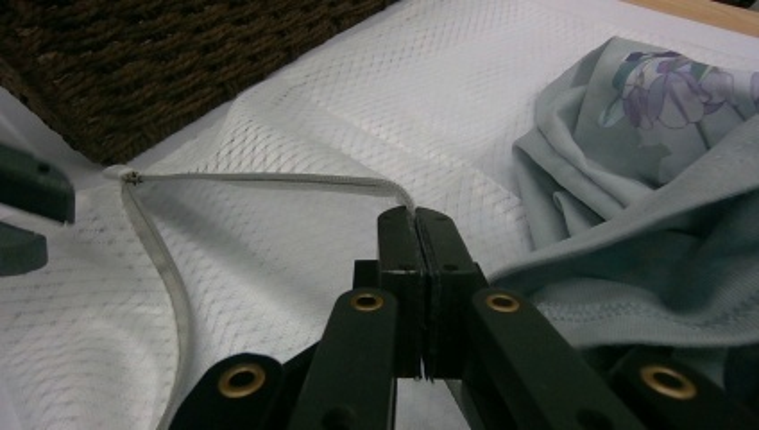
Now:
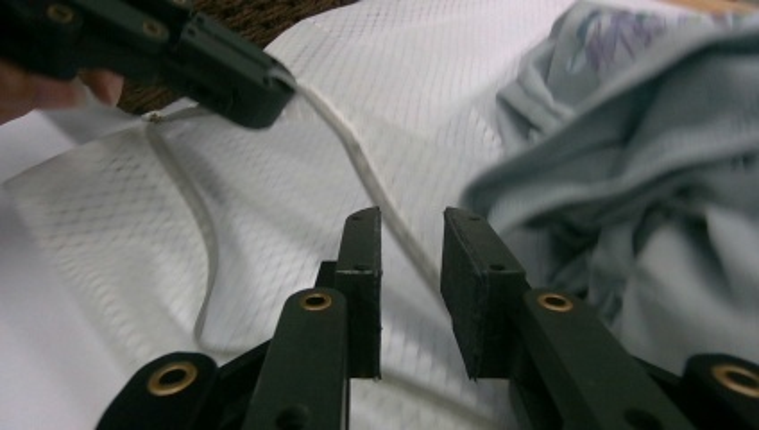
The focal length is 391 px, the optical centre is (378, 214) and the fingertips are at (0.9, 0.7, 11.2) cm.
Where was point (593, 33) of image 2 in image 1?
[634, 84]
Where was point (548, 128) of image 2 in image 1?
[579, 192]
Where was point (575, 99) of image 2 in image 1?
[611, 159]
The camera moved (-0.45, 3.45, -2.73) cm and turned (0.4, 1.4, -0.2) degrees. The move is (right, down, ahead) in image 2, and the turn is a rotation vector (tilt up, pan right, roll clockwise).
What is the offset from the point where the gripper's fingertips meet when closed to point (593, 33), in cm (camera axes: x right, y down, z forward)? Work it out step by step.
In image 1: (634, 84)
Lens distortion: small
With the camera's turn undone = (634, 84) rotated by (-0.4, -1.4, 0.2) degrees = (620, 90)
Disparity in y = 90 − 33 = 57 px
Pixels from centre = 90 − 214 = -124 px
Depth = (focal length × move down − pixels from centre × move ahead) / disparity = (391 × 3.45 − (-124) × (-2.73)) / 57 = (1348.95 − 338.52) / 57 = 1010.43 / 57 = 17.7 cm
Right of the camera = (x − centre x) × depth / focal length = (593 − 378) × 17.7 / 391 = 9.7 cm
Down from the camera = (y − centre y) × depth / focal length = (33 − 214) × 17.7 / 391 = -8.2 cm
Offset = (right, down, depth) − fingertips = (9.7, -8.2, 17.7) − (0.9, 0.7, 11.2) = (8.8, -8.9, 6.5) cm
Would closing now pinch that exact spot? no
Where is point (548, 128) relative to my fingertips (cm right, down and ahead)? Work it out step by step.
In image 1: (579, 192)
Lens distortion: small
With the camera's turn undone = (579, 192) rotated by (-0.4, -1.4, 0.2) degrees = (567, 196)
Disparity in y = 196 − 128 = 68 px
Pixels from centre = 196 − 214 = -18 px
Depth = (focal length × move down − pixels from centre × move ahead) / disparity = (391 × 3.45 − (-18) × (-2.73)) / 68 = (1348.95 − 49.14) / 68 = 1299.81 / 68 = 19.1 cm
Right of the camera = (x − centre x) × depth / focal length = (548 − 378) × 19.1 / 391 = 8.3 cm
Down from the camera = (y − centre y) × depth / focal length = (128 − 214) × 19.1 / 391 = -4.2 cm
Offset = (right, down, depth) − fingertips = (8.3, -4.2, 19.1) − (0.9, 0.7, 11.2) = (7.4, -4.9, 7.9) cm
Would closing now pinch that exact spot? no
